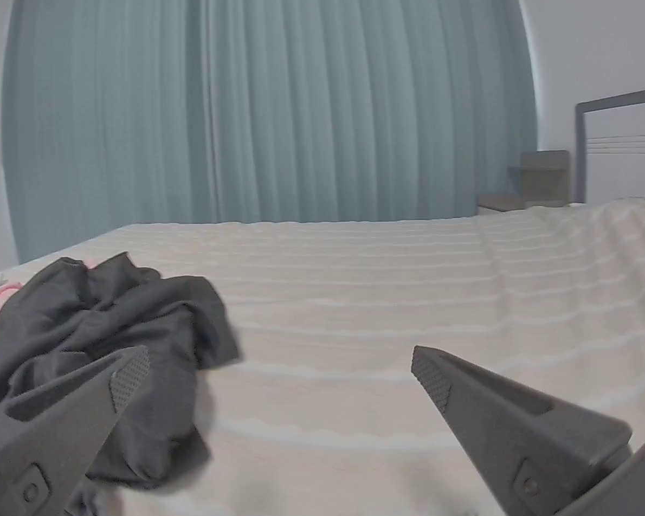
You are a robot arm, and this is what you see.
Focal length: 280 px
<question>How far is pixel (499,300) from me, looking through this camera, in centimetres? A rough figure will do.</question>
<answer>39 cm.</answer>
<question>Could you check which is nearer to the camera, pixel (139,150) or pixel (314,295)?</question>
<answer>Pixel (314,295).</answer>
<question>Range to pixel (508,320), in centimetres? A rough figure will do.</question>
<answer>33 cm.</answer>
